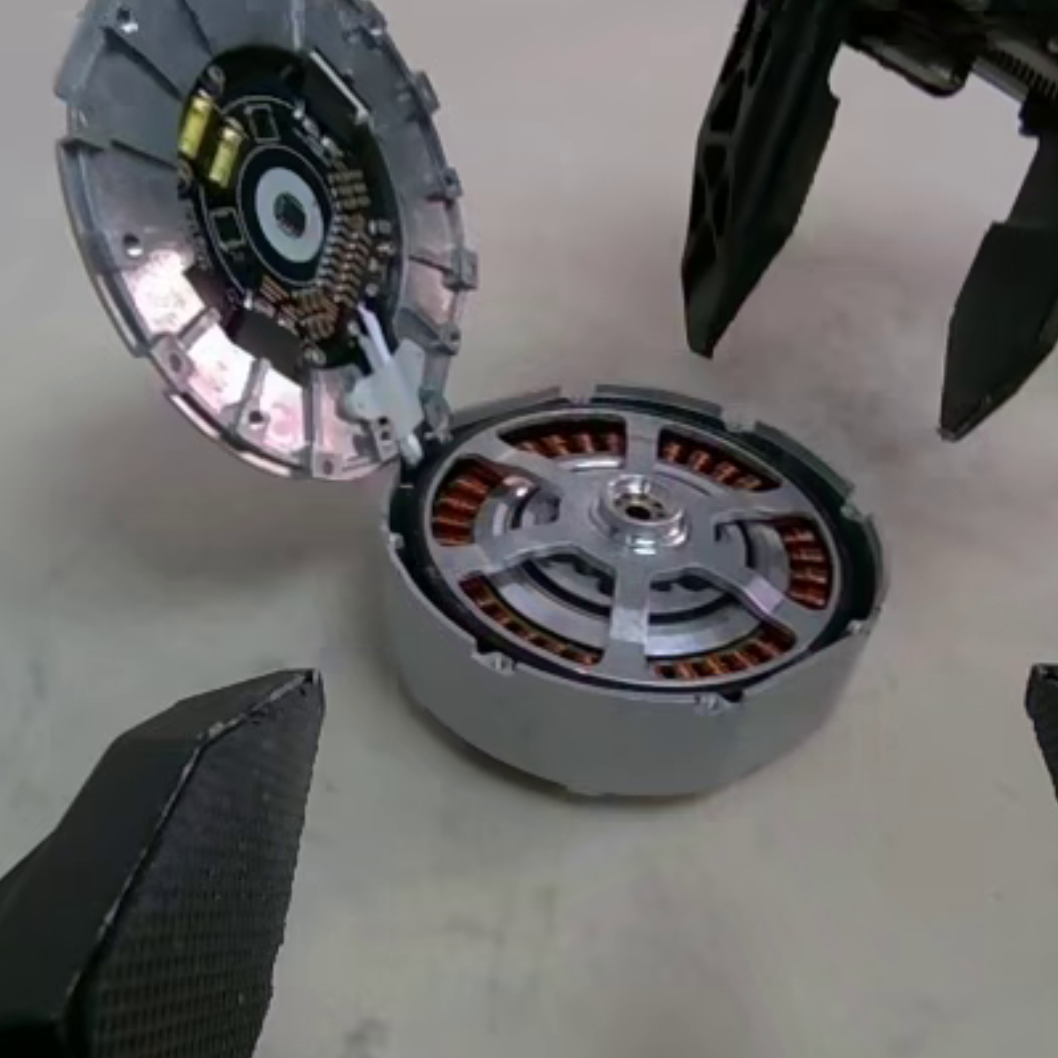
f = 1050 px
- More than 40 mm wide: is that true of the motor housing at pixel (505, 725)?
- Yes.
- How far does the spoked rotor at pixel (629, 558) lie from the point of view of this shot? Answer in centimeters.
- 18.3 cm.
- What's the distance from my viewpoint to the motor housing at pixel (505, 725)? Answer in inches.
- 6.5 in.
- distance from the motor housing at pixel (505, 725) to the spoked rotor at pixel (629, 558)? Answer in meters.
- 0.039 m.
